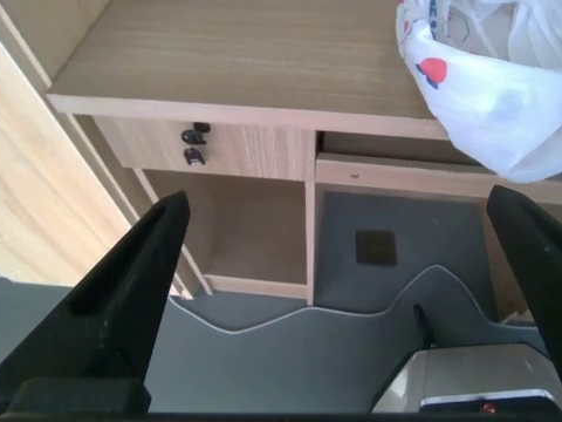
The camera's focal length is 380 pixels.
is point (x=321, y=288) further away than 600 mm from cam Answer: yes
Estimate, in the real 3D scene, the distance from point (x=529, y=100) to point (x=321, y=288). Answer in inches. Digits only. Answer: 31.3
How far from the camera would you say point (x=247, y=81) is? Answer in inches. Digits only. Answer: 18.4
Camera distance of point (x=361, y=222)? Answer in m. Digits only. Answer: 1.166
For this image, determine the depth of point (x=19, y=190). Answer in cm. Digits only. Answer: 66.6
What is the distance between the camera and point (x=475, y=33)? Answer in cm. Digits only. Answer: 50.5
